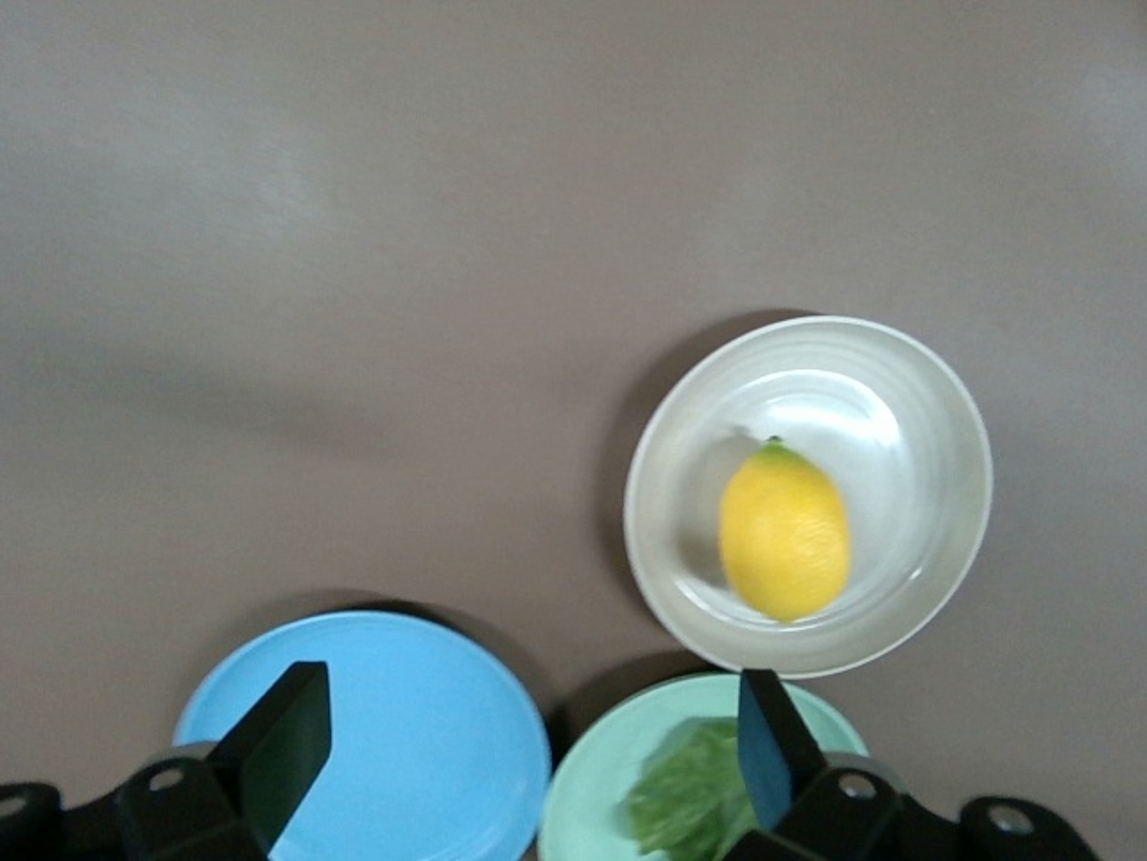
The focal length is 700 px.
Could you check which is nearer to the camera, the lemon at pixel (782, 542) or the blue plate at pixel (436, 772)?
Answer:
The lemon, it seems.
